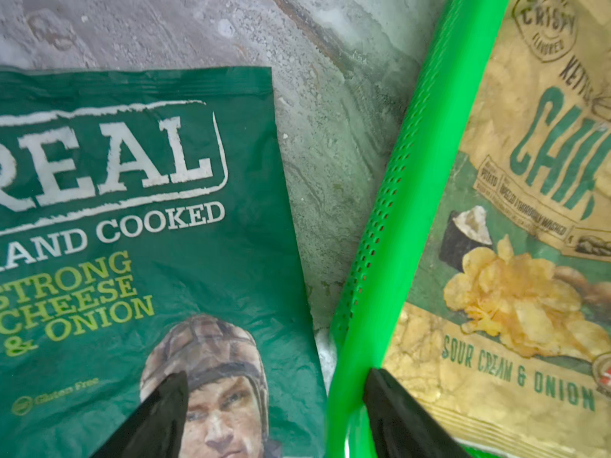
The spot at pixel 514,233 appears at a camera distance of 189 mm.
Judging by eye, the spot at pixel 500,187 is 183 mm from the camera.
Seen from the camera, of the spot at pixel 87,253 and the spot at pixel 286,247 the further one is the spot at pixel 286,247.
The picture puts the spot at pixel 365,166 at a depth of 193 mm.
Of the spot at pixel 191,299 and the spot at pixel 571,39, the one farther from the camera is the spot at pixel 571,39.
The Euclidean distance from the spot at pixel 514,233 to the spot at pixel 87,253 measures 261 mm.
